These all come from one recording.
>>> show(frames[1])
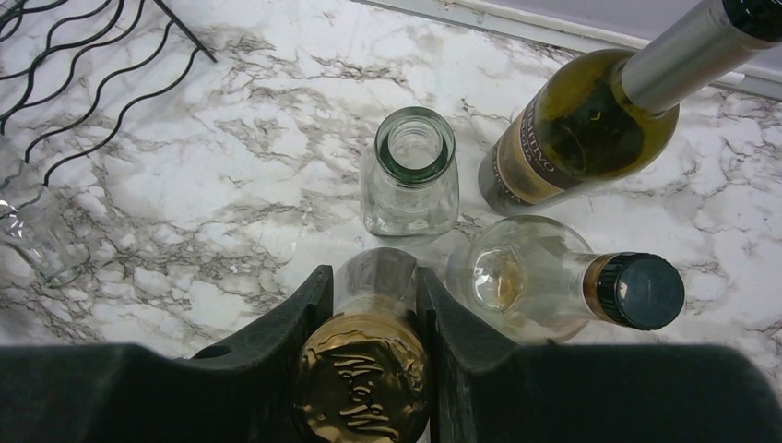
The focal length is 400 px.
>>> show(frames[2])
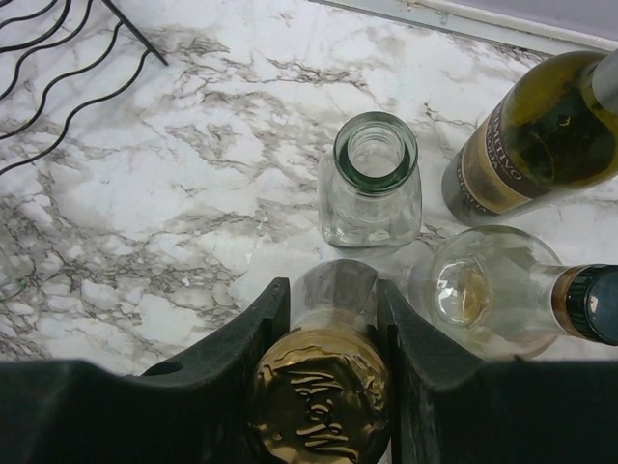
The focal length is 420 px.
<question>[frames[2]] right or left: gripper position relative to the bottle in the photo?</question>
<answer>Left.</answer>
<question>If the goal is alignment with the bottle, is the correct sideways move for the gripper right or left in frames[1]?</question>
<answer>Right.</answer>
